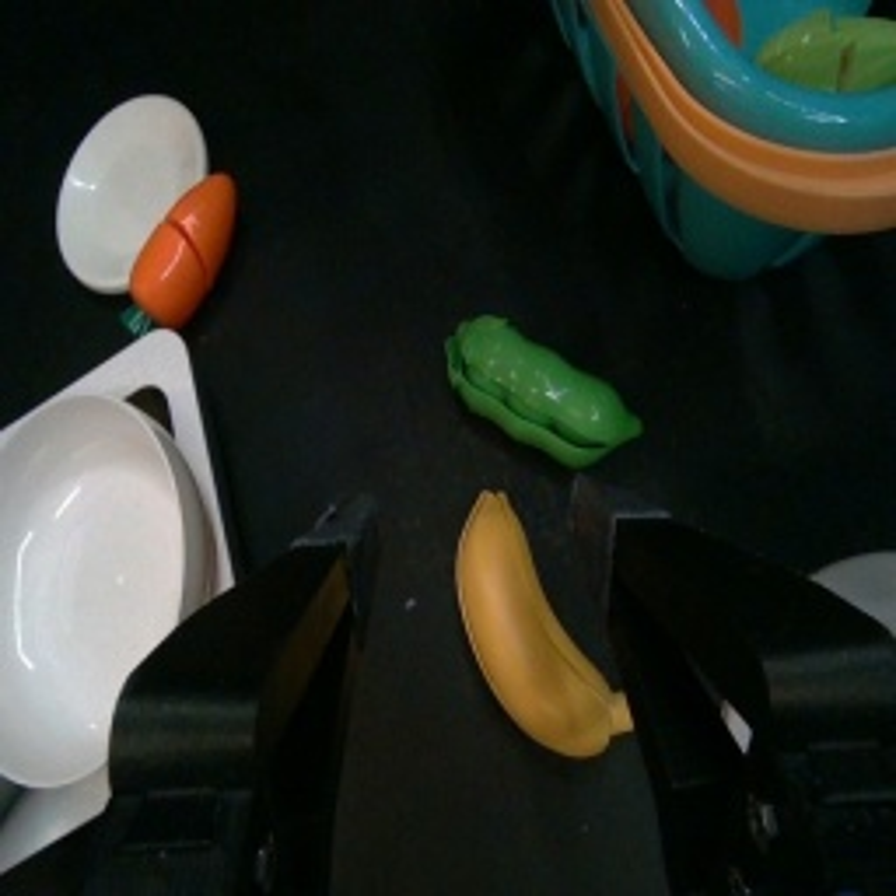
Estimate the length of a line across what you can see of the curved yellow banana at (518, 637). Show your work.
Real span ~ 3.5 cm
Edge pixels: (477, 662), (555, 615)
Apparent span = sqrt((555 - 477)**2 + (662 - 615)**2) = 91 px
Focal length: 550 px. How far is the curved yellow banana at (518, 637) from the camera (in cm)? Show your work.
Distance from the camera = focal length * real span / apparent span = 550 * 3.5 / 91 = 21.2 cm
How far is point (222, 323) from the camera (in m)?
0.324
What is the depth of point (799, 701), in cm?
7.0
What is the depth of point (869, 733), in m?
0.071
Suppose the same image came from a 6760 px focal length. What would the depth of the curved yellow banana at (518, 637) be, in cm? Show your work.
Distance from the camera = focal length * real span / apparent span = 6760 * 3.5 / 91 = 260.0 cm
